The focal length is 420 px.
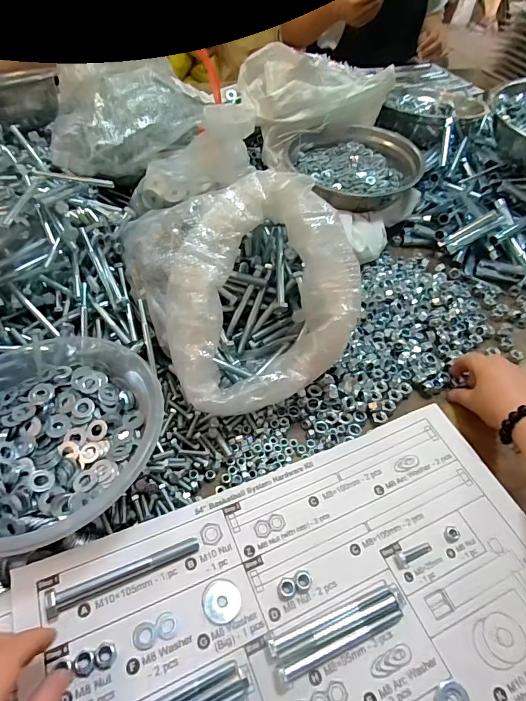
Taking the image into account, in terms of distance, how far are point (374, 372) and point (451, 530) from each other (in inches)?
7.39

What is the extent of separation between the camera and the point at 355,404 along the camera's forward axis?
45.7 cm

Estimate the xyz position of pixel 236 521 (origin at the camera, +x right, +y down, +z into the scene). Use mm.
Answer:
(-22, 143, 354)

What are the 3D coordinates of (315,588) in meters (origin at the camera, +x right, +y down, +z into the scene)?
(0.040, 0.183, 0.326)

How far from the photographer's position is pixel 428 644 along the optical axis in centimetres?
30.5

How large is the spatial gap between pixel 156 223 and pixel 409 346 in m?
0.33

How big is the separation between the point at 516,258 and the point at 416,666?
554mm

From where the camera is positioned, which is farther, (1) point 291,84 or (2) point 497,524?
(1) point 291,84

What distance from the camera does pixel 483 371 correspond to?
440 millimetres

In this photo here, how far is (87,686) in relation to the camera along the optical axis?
27.6cm

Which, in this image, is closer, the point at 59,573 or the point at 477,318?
the point at 59,573

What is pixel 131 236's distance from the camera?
484 millimetres

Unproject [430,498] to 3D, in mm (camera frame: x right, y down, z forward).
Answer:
(147, 130, 371)

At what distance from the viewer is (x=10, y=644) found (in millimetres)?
237

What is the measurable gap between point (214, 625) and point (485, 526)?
0.23 meters

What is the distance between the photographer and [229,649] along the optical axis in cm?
29.7

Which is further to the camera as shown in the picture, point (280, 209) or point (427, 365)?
point (427, 365)

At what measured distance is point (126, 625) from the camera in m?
0.30

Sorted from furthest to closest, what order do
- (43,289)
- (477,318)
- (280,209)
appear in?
(477,318) > (43,289) > (280,209)

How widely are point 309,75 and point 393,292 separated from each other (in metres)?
0.40

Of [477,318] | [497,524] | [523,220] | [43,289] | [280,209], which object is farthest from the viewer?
[523,220]

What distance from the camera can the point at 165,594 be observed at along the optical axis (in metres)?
0.32

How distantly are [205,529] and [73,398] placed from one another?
173mm
